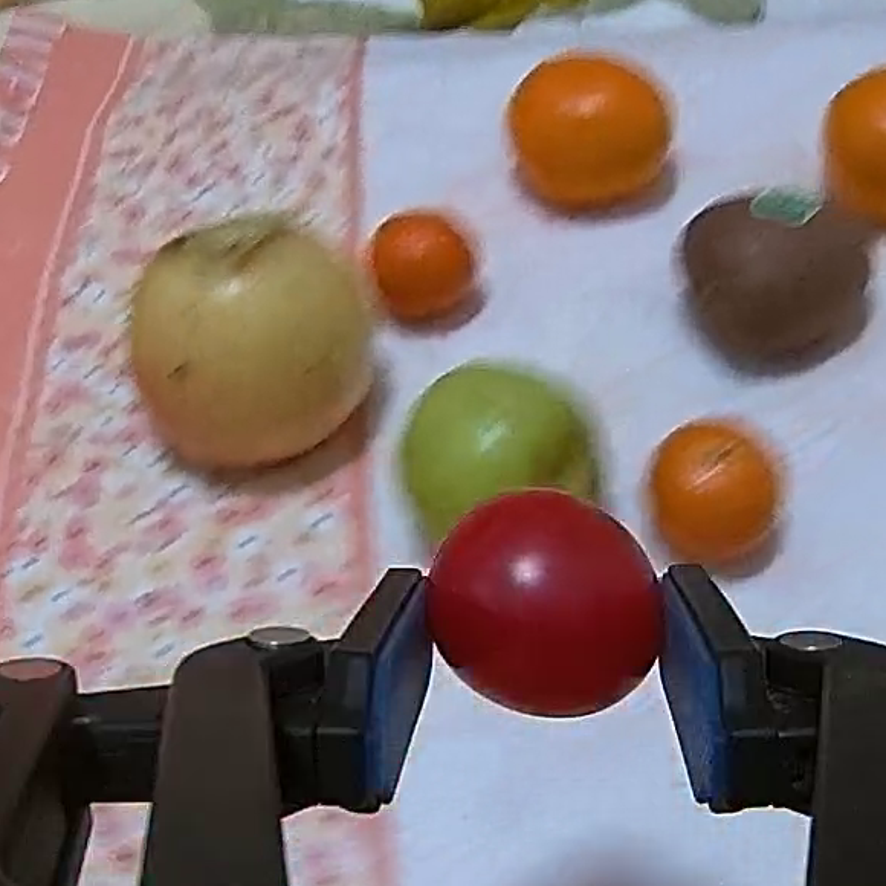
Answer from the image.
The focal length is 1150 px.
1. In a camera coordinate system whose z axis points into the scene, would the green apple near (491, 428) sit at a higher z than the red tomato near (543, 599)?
yes
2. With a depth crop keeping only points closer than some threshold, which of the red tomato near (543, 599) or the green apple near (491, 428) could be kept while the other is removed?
the red tomato
